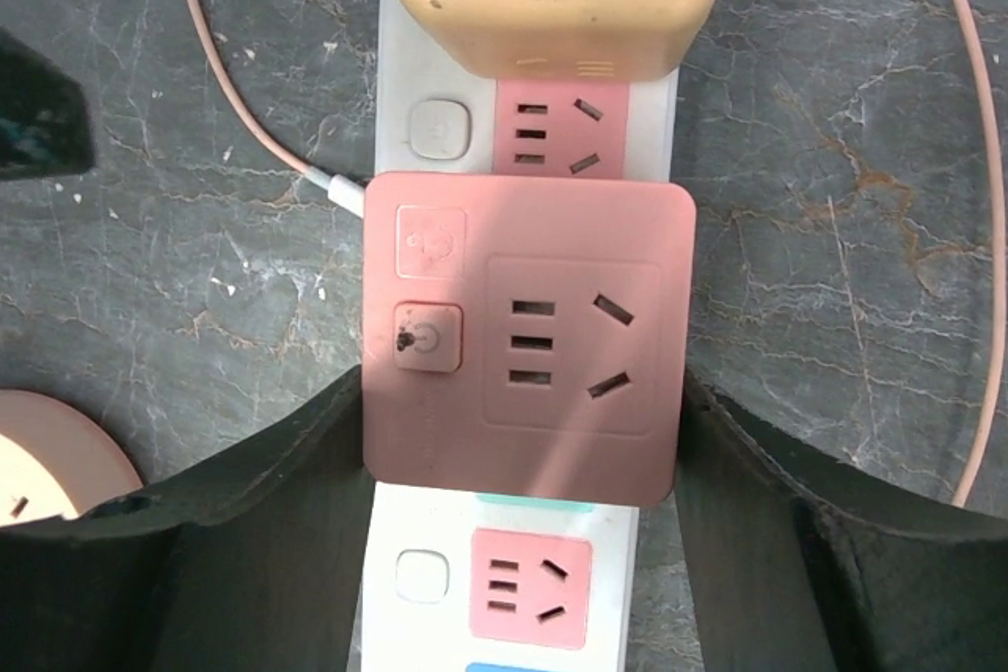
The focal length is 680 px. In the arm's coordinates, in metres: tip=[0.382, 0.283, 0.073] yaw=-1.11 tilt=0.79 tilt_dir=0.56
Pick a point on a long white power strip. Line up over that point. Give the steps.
Long white power strip: at (435, 102)
Spot straight below the gripper: (524, 378)
Offset right in the picture: about -0.027 m
Offset up in the picture: about 0.066 m
Picture right, in the arm's axes = (cos(yaw), sin(yaw)) = (cos(-1.11), sin(-1.11)) = (0.445, -0.896)
Picture up, in the arm's axes = (-sin(yaw), cos(yaw)) = (0.896, 0.445)
Move = offset right * picture right + offset up * picture up = -0.027 * (0.445, -0.896) + 0.066 * (0.896, 0.445) = (0.047, 0.054) m
Goal = tip + move = (0.382, 0.283) + (0.047, 0.054) = (0.429, 0.337) m
Length of the move = sqrt(0.047^2 + 0.054^2) = 0.072 m
Lined up before the move (within 0.02 m)? 0.072 >= 0.02, so no
